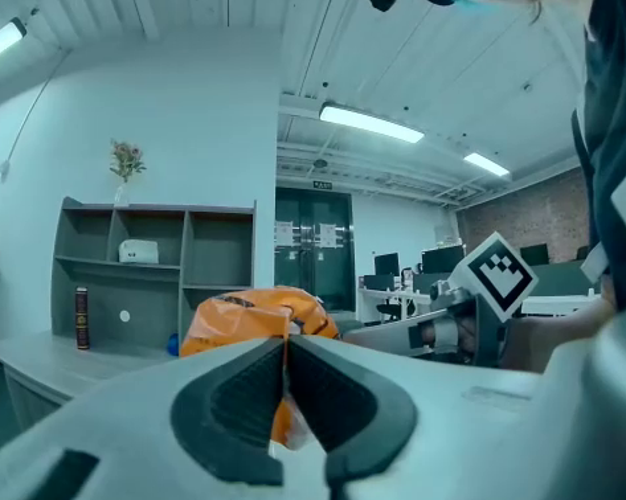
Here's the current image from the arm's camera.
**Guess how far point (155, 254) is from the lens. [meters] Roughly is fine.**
Looks like 0.62 m.

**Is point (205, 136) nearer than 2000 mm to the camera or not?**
yes

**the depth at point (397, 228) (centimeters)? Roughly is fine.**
Close to 445 cm.

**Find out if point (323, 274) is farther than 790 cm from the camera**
no

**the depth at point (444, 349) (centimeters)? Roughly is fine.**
15 cm from the camera.

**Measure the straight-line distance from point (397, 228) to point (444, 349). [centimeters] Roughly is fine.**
Just about 470 cm.

